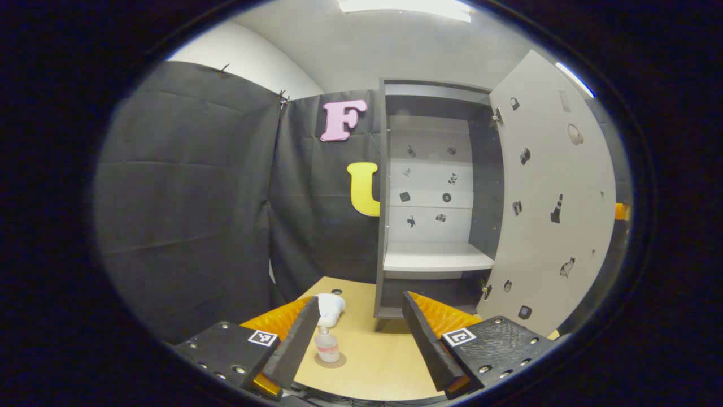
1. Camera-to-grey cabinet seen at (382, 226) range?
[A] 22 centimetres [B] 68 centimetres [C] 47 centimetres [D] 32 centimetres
C
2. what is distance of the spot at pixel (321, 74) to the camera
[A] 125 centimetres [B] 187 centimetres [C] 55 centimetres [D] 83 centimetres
B
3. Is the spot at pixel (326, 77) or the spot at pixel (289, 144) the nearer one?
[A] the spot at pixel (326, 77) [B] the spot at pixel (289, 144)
B
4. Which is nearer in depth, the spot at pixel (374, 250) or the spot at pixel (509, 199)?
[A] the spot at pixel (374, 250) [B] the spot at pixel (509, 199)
B
